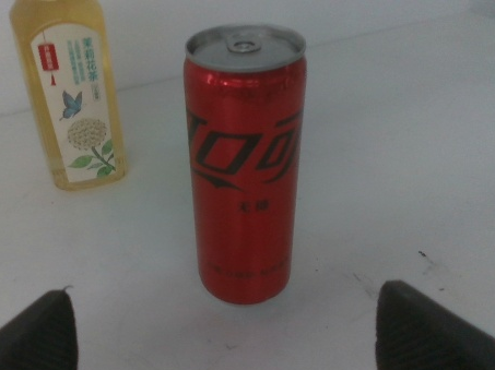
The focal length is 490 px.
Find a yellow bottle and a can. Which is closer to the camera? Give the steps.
Yellow bottle: at (71, 98), depth ≈ 34.8 cm
Can: at (247, 164), depth ≈ 22.9 cm
Comparison: 22.9 < 34.8
Answer: can
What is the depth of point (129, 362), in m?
0.257
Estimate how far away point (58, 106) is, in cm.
34.9
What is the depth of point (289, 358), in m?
0.257
